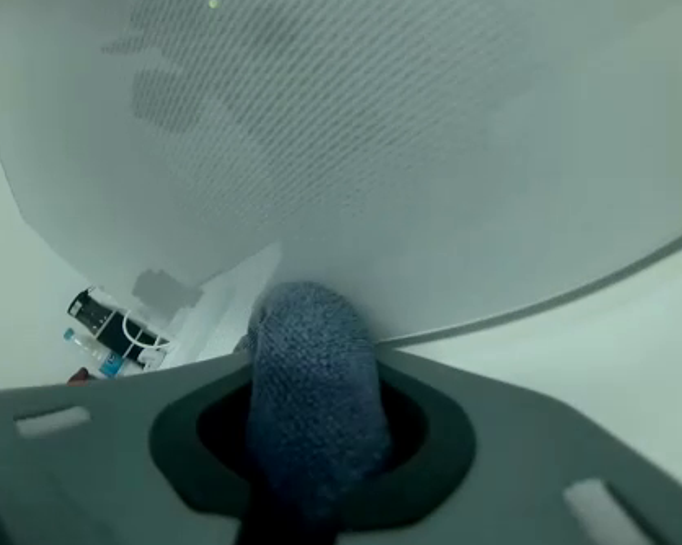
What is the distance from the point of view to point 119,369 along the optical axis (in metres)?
0.485

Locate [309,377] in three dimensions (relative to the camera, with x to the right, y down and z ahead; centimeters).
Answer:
(-0.9, 3.1, 7.0)

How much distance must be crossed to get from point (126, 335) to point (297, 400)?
689 millimetres

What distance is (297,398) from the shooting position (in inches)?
2.68

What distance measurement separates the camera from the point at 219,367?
0.260 ft

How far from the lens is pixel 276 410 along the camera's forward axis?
0.067m

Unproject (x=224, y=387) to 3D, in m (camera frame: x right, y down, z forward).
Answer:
(-0.036, 0.037, 0.071)

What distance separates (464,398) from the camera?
6.9 centimetres

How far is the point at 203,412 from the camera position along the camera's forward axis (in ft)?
0.199

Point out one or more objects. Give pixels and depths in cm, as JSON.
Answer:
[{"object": "cloth", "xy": [314, 394], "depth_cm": 6.9}]

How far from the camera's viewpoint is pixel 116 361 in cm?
48.3

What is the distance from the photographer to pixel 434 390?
0.075 meters

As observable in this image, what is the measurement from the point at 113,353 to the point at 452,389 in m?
0.748
